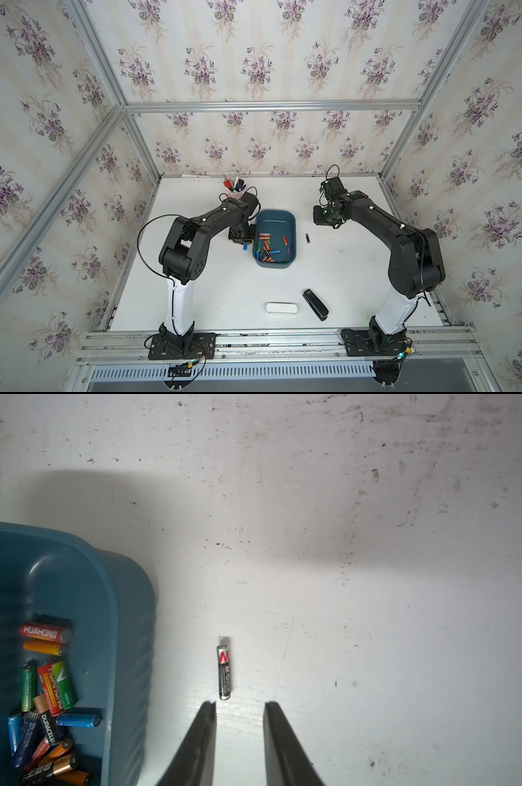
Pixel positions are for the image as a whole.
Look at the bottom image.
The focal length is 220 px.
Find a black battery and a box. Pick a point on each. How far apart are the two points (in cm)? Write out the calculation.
Black battery: pixel (224, 672), depth: about 18.4 cm
Box: pixel (124, 631), depth: about 14.2 cm
Offset in the image plane: about 7.5 cm
Depth offset = 18.4 - 14.2 = 4.2 cm
Distance = sqrt(offset in the image plane^2 + depth offset^2) = sqrt(7.5^2 + 4.2^2) = 8.6 cm
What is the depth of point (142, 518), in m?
0.197
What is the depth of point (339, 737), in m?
0.180
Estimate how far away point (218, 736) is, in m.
0.198
